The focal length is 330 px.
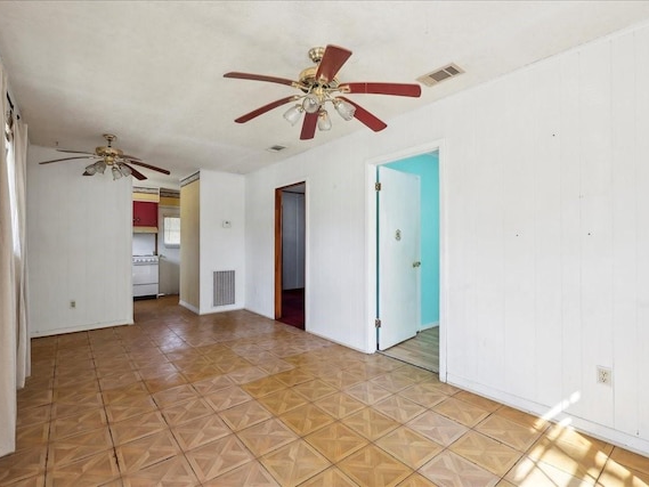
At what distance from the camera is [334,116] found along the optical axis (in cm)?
347

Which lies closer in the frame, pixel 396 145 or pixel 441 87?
pixel 441 87

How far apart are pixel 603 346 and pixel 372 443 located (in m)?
1.60

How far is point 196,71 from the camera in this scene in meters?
2.49

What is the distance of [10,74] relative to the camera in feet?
8.11

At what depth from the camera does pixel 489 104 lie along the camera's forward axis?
2.69 metres

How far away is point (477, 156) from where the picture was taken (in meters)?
2.77

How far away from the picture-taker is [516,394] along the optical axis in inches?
100.0

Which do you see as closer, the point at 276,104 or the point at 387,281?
the point at 276,104

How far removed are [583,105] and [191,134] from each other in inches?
146

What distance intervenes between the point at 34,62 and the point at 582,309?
166 inches

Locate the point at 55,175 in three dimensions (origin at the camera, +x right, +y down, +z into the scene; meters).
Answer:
(-3.79, -0.96, 4.48)

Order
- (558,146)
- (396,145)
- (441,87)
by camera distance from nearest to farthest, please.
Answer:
1. (558,146)
2. (441,87)
3. (396,145)

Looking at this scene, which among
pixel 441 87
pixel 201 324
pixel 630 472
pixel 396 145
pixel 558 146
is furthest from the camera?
pixel 201 324

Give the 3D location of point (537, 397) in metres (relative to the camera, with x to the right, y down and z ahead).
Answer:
(1.54, 1.11, 2.43)

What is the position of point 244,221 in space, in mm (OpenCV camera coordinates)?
(-1504, -404, 6092)

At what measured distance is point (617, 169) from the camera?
2.11 meters

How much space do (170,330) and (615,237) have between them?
4.92 metres

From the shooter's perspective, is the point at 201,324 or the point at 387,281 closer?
the point at 387,281

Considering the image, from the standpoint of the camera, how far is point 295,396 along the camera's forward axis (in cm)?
268

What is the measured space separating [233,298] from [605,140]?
5.40 meters

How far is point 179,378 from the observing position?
299cm

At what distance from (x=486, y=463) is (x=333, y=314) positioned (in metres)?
2.44
